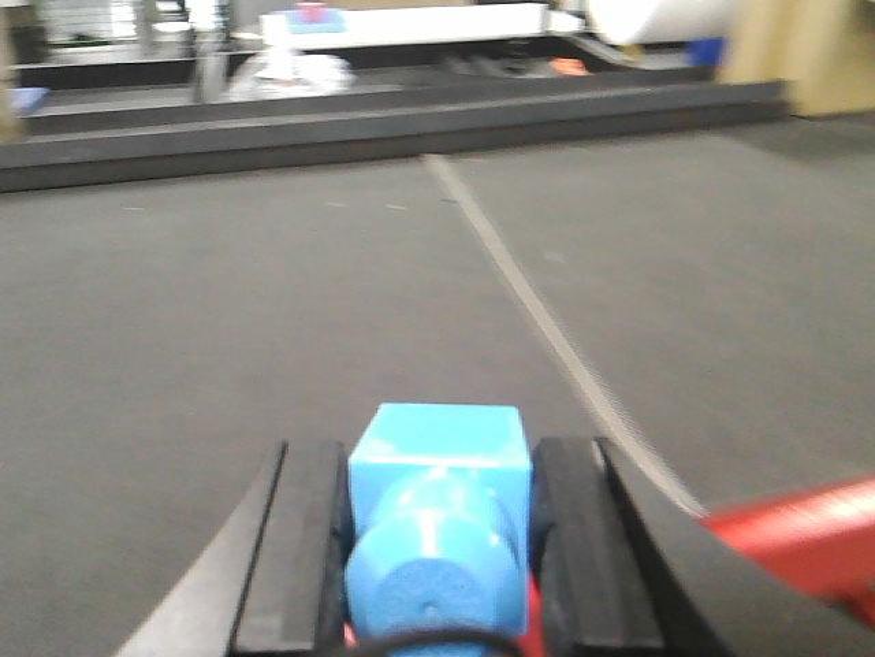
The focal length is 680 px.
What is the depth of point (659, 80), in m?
1.49
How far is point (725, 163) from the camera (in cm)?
116.7
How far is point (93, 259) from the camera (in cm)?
90.7
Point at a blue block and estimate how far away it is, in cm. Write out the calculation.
Location: (439, 471)
Edge pixels: (354, 519), (527, 523)
Span in pixels = sqrt((527 - 354)^2 + (523 - 519)^2) = 173 px
Real span: about 2.6 cm
Distance from the camera = focal length * real span / span in pixels = 680 * 2.6 / 173 = 10.2 cm
